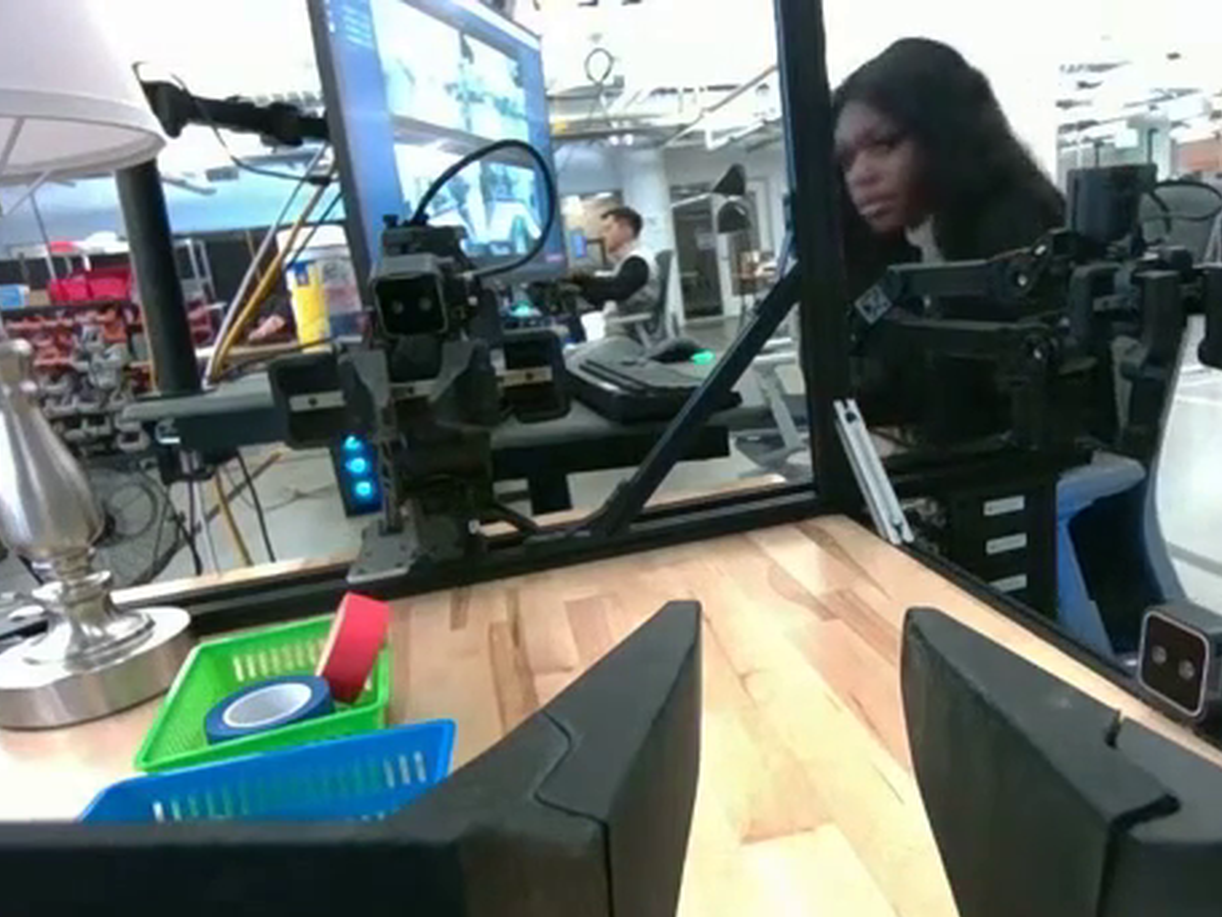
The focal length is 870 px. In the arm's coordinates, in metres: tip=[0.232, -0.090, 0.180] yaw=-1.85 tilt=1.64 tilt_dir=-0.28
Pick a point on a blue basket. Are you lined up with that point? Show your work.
Blue basket: pixel (355, 778)
Where the gripper would land if lowered straight down: below the picture
Error right in the picture: about -0.197 m
Error up in the picture: about 0.241 m
Picture right, in the arm's axes = (cos(yaw), sin(yaw)) = (cos(-1.85), sin(-1.85)) = (-0.276, -0.961)
Picture up, in the arm's axes = (-sin(yaw), cos(yaw)) = (0.961, -0.276)
Move = error right * picture right + error up * picture up = -0.197 * (-0.276, -0.961) + 0.241 * (0.961, -0.276) = (0.286, 0.123) m
New position = tip + move = (0.232, -0.090) + (0.286, 0.123) = (0.518, 0.033) m
Length of the move = sqrt(0.286^2 + 0.123^2) = 0.311 m
Lined up (within 0.02 m)? 0.311 >= 0.02, so no
